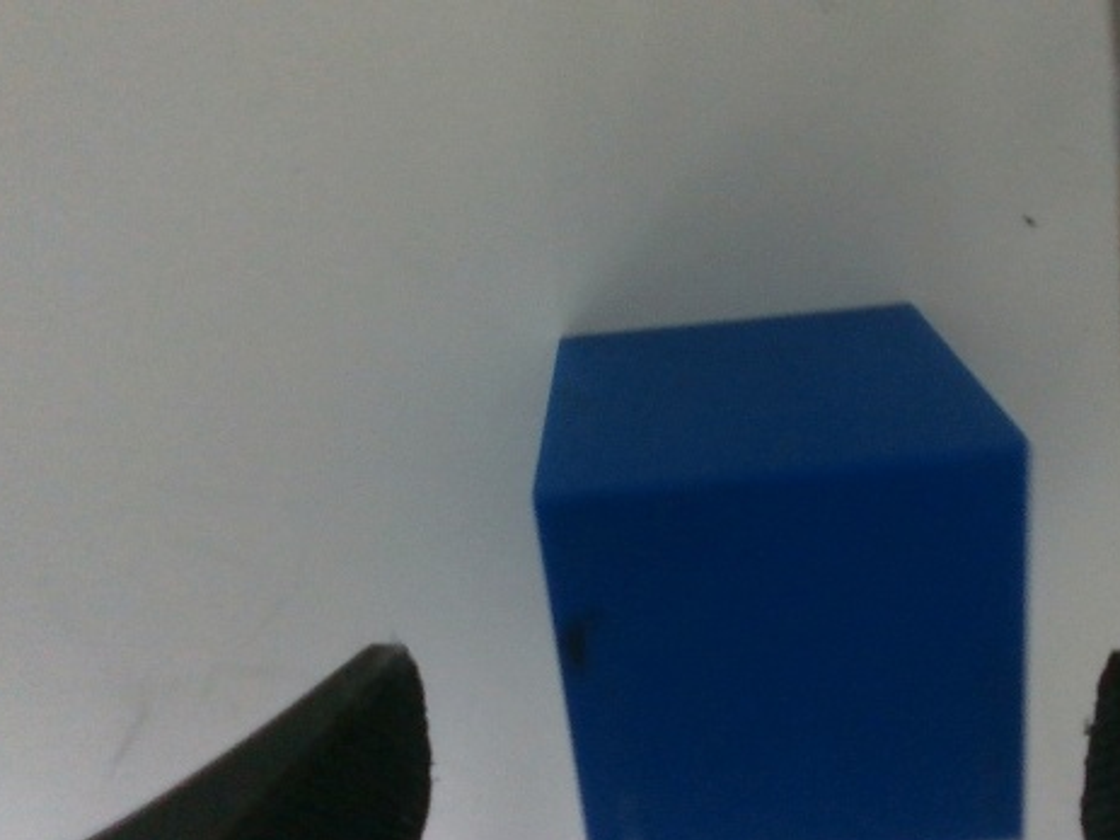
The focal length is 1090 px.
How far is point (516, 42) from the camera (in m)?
0.146
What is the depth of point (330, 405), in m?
0.161
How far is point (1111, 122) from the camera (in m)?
0.151
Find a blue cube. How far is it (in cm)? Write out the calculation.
Position in the image: (772, 570)
Edge pixels: (552, 614), (1024, 568)
Apparent size = √((1024 - 552)² + (614 - 568)²) = 474 px
Actual size ≈ 5.0 cm
Depth = focal length × actual size / apparent size = 1090 × 5.0 / 474 = 11.5 cm
